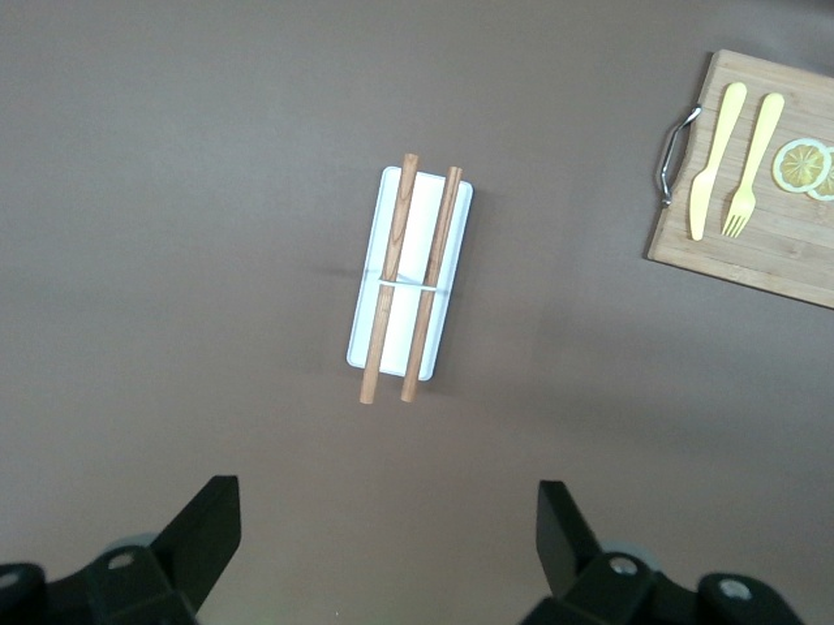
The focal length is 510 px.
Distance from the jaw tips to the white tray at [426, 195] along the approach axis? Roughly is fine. 40 centimetres.
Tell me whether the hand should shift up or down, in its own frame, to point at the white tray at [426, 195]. Up.
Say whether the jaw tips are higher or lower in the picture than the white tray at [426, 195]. Lower.
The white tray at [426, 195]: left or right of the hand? Right.
